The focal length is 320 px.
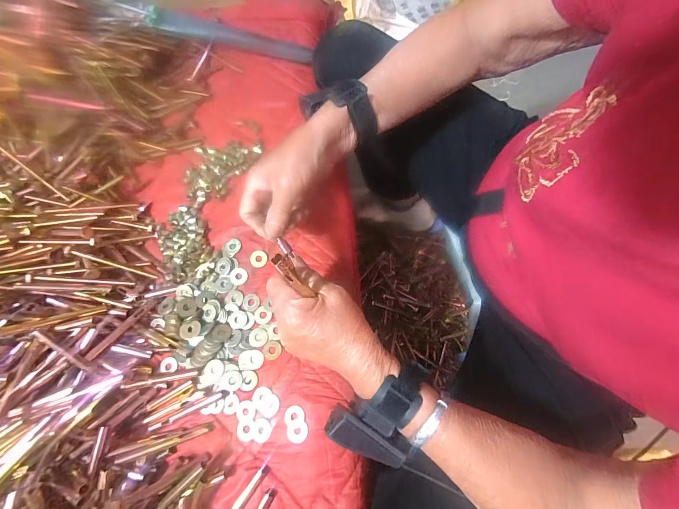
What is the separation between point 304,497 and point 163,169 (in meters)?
0.460

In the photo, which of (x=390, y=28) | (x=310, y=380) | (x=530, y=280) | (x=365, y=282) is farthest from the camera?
(x=390, y=28)

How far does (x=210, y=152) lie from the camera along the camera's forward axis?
46.8 cm

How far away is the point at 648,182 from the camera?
19.4 centimetres

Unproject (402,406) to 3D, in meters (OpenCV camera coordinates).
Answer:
(0.052, 0.126, 0.263)

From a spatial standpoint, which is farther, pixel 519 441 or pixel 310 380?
pixel 310 380

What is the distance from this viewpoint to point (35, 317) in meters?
0.356

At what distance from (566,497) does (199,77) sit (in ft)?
2.177

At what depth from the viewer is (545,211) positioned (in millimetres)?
270

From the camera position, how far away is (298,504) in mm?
322

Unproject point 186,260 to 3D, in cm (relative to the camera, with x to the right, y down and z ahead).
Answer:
(-19.8, 0.8, 41.1)

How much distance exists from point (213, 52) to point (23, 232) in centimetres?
38.0

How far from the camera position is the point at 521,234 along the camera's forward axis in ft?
1.038

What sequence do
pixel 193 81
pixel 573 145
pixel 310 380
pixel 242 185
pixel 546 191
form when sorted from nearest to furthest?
pixel 573 145, pixel 546 191, pixel 310 380, pixel 242 185, pixel 193 81

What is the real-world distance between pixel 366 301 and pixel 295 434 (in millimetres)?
384

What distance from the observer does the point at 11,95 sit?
441 millimetres

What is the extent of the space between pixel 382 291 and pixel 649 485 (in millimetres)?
524

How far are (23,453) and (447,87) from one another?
0.557m

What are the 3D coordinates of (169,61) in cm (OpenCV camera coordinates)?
(-27.8, -31.6, 52.1)

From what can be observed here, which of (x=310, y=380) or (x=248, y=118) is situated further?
(x=248, y=118)

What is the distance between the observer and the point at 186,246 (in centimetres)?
41.8

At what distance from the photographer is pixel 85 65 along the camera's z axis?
1.523 feet

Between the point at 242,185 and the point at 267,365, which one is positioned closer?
the point at 267,365
